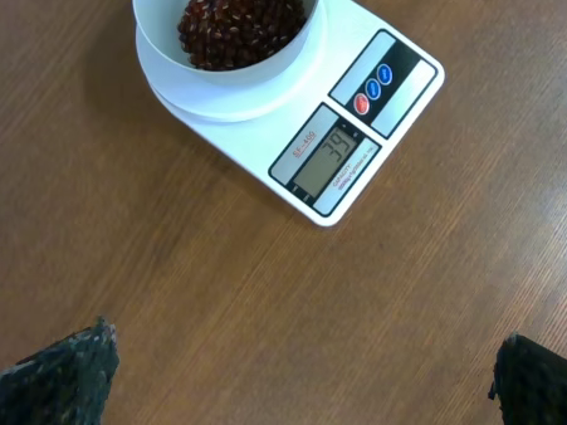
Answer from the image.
Prompt: distance from camera to pixel <118, 406>, in centimetres? Number only.
Response: 31.0

Prompt: What is the Euclidean distance between pixel <458, 120> and pixel <225, 387>, in centimetres? Number only.
Response: 26.6

Prompt: How far does pixel <401, 156> lie from the point of view of this shot, in centimetres? Number only.
Response: 30.8

Prompt: Pixel <205, 62>: more than 46 centimeters from the lens or not? Yes or no?
Response: No

